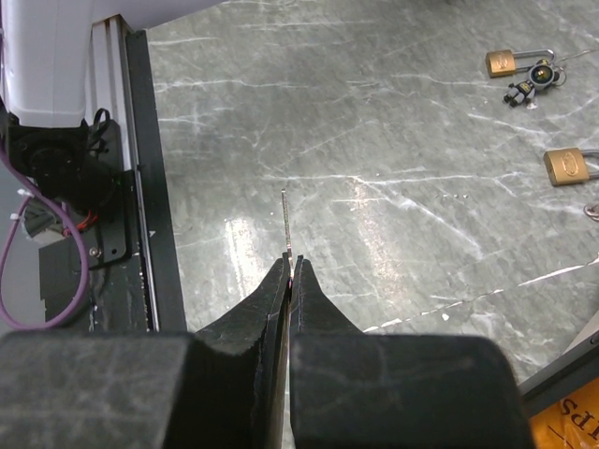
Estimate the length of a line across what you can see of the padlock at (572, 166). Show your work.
Physical span ≈ 3.8 cm
Endpoints: (570, 147), (574, 183)
Apparent span = √((574 − 570)² + (183 − 147)²) = 36 px
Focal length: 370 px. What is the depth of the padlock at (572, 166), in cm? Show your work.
Depth = focal length × physical span ÷ apparent span = 370 × 3.8 ÷ 36 = 39.1 cm
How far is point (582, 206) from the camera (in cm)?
36.3
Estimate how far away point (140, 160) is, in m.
0.475
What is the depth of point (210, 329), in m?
0.080
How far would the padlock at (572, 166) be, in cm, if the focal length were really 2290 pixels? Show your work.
Depth = focal length × physical span ÷ apparent span = 2290 × 3.8 ÷ 36 = 241.7 cm
